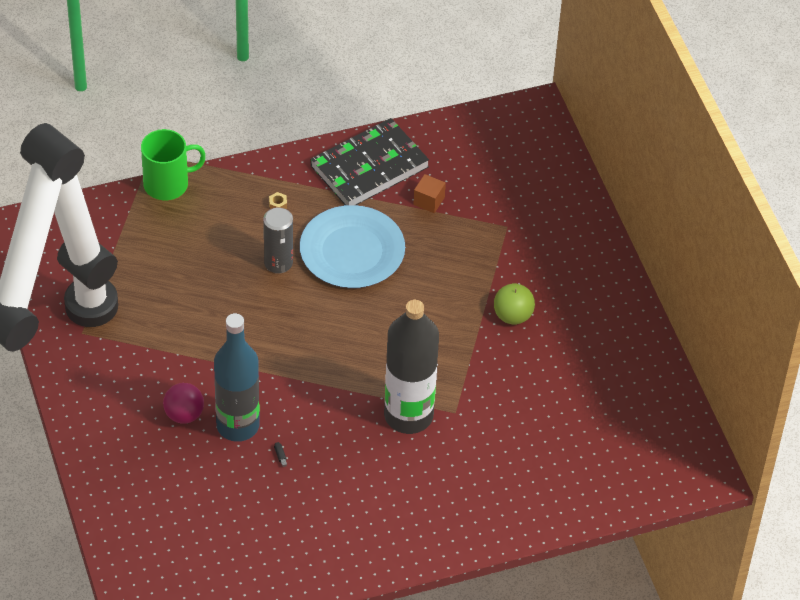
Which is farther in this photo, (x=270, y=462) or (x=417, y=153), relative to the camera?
(x=417, y=153)

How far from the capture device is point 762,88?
249.23 inches

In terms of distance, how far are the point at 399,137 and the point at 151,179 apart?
484mm

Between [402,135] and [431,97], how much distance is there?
1.066 metres

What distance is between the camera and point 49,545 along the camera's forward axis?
18.096 ft

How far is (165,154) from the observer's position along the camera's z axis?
5161 millimetres

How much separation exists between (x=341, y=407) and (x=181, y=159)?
580mm

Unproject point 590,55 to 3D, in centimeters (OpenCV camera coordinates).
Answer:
(35.3, -45.4, 509.6)

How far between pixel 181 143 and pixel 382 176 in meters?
0.382

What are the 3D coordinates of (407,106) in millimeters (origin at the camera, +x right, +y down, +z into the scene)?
(17, -441, 6263)

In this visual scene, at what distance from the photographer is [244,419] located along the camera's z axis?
15.633ft

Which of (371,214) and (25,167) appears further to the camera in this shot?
(25,167)

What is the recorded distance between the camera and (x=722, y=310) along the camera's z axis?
4710mm

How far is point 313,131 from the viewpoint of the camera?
6.208 meters

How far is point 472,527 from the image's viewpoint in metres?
4.720

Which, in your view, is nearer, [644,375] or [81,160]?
[81,160]

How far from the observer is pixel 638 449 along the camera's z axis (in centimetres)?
483.0
